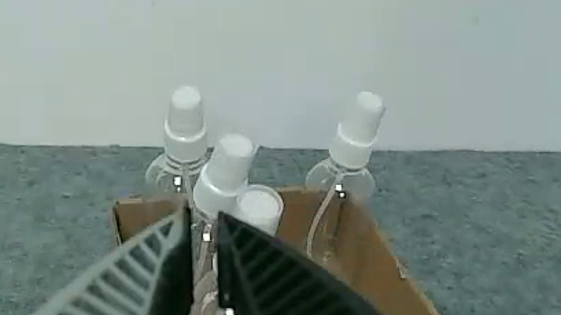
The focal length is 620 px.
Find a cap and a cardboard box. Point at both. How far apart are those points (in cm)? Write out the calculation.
Cap: pixel (351, 144), depth ≈ 39.6 cm
Cardboard box: pixel (376, 274), depth ≈ 40.2 cm
Difference across the image ≈ 8.6 cm
Depth difference = 40.2 - 39.6 = 0.6 cm
Total distance = √(difference across the image² + depth difference²) = √(8.6² + 0.6²) = 8.6 cm
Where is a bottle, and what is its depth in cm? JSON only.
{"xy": [342, 177], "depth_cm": 41.6}
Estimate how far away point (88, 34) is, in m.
0.526
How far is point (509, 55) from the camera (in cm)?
60.7
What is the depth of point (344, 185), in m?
0.421
